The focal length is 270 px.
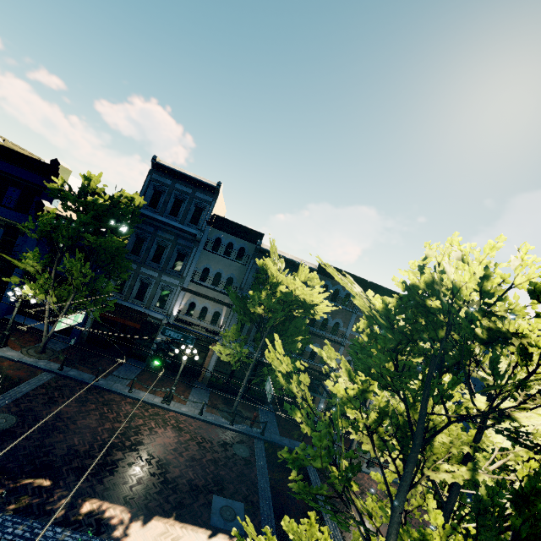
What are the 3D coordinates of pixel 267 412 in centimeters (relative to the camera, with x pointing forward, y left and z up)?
(1966, 21, -1035)

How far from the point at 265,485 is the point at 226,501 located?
7.90 feet

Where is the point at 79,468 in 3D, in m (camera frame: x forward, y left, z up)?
(10.15, 7.15, -7.44)

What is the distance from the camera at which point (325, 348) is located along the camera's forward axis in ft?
20.8

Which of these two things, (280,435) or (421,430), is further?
(280,435)

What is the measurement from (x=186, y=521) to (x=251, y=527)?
7.26 metres

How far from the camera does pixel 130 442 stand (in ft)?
40.4

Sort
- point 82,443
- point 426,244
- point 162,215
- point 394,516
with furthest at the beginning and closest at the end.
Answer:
1. point 162,215
2. point 82,443
3. point 426,244
4. point 394,516

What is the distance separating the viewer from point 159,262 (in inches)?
810

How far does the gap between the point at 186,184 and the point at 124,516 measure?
1850cm

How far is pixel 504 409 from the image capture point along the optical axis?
4270mm

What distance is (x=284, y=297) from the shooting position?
1446 cm

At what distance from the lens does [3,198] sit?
19.0m

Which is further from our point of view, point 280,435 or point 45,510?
point 280,435

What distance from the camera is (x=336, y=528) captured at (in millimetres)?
11945

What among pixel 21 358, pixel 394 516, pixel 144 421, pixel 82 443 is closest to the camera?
pixel 394 516

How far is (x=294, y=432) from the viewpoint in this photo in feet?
60.6

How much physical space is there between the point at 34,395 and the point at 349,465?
51.5 ft

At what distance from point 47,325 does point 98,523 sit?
39.1 feet

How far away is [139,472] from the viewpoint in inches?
431

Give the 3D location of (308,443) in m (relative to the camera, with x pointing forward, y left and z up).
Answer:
(17.75, -2.47, -11.34)

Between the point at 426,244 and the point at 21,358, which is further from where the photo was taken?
the point at 21,358

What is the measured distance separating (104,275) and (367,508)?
16.6 m
